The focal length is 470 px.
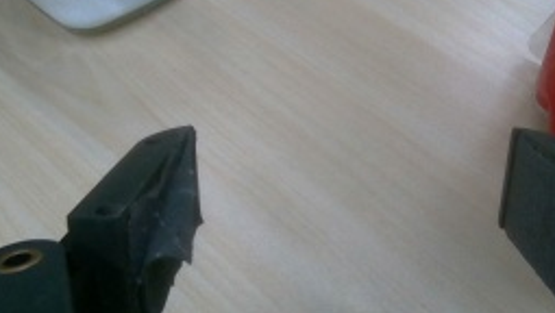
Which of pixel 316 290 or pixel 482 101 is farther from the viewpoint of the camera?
pixel 482 101

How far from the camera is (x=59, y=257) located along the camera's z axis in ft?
0.22

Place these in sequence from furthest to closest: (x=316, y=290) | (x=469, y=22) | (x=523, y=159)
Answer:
(x=469, y=22)
(x=316, y=290)
(x=523, y=159)

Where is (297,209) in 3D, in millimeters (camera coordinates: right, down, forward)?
(7, 19, 169)

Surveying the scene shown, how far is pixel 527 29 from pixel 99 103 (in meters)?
0.21

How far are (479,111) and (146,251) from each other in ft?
0.55

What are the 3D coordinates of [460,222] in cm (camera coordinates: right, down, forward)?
(6.6, 2.4, 16.9)

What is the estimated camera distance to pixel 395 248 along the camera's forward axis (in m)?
0.16

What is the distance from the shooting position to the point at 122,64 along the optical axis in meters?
0.20

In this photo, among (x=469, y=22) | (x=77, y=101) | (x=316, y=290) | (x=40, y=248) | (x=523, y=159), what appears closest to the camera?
(x=40, y=248)

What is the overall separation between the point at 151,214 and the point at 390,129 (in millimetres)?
133

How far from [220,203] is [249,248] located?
0.064 ft

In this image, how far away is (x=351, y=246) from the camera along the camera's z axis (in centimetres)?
16.2

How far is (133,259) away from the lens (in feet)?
0.23

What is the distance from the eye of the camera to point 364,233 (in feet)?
0.54

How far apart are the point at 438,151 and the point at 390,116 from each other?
24mm

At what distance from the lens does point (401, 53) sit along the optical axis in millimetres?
214

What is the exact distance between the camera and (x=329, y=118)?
0.19 meters

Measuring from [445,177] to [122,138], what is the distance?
12.3 centimetres

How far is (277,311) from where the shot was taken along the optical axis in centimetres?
14.9

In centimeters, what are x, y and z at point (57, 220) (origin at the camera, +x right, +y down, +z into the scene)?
(-7.2, 2.1, 16.2)

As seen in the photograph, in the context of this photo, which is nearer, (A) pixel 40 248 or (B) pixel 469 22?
(A) pixel 40 248

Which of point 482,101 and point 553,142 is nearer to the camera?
point 553,142
